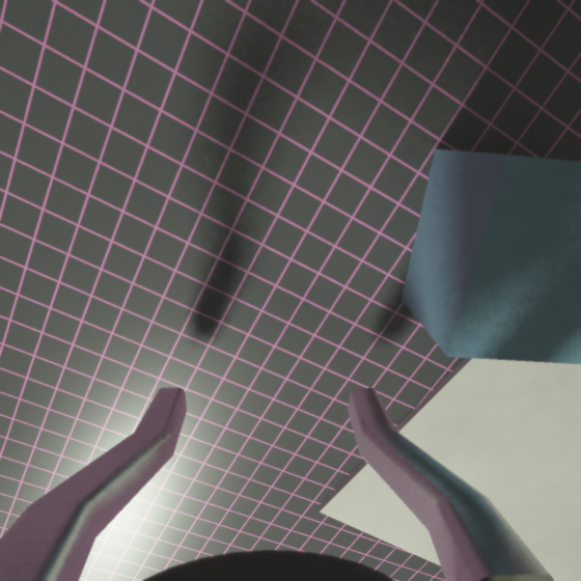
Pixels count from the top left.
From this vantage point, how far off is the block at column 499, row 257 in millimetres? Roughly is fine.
85 millimetres
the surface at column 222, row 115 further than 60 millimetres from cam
yes
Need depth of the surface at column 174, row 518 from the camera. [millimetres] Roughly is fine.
166 millimetres
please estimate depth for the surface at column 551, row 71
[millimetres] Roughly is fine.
103 millimetres
